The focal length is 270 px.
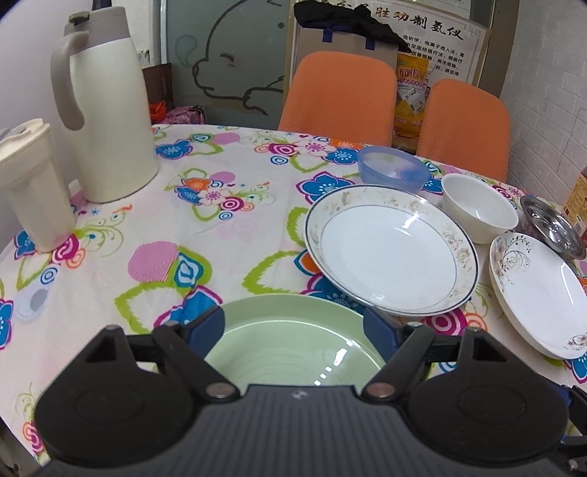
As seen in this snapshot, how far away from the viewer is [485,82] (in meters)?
0.96

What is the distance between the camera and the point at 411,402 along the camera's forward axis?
0.172ft

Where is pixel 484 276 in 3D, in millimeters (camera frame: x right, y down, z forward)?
(204, 36, 258)

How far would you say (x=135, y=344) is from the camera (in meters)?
0.08

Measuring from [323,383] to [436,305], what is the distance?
0.11 metres

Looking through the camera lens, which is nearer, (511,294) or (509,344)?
(509,344)

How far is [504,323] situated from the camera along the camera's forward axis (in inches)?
8.34

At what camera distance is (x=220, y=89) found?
4.342 ft

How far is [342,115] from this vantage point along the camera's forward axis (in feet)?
2.64

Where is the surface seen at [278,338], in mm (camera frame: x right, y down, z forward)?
(-18, 70, 195)

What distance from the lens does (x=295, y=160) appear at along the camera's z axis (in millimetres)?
403

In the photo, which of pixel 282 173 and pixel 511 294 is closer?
pixel 511 294

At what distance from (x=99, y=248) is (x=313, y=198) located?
0.859 feet

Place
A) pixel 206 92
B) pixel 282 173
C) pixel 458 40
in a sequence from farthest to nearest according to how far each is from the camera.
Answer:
pixel 206 92 → pixel 458 40 → pixel 282 173

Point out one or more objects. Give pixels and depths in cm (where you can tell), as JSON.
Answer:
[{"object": "smaller cream lidded cup", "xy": [33, 187]}, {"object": "green plate", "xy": [294, 348], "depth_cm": 19.0}, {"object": "flowered table", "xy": [227, 235], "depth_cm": 27.2}, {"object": "paper bag", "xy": [344, 40], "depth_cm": 87.3}, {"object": "cream thermos jug", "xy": [106, 106], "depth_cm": 22.4}]

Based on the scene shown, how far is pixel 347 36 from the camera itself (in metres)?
0.86

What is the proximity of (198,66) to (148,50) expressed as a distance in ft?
1.38

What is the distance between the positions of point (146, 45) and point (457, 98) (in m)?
1.72
